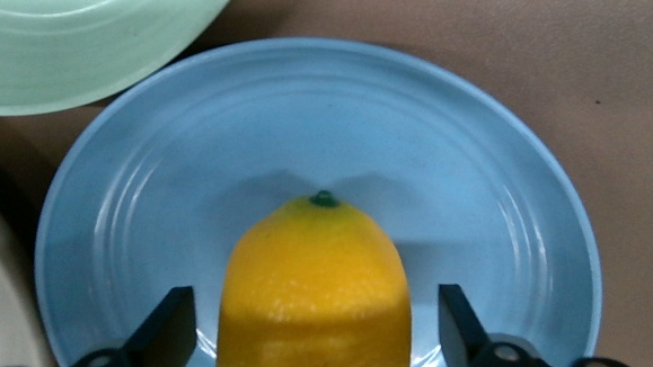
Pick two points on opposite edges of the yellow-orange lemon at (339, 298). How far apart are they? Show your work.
True size ≈ 5.3 cm
Opposite edges: (221, 298), (409, 298)
Size in the image = 409 − 221 = 188 px
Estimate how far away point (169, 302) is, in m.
0.136
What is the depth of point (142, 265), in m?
0.166
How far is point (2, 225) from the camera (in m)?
0.156
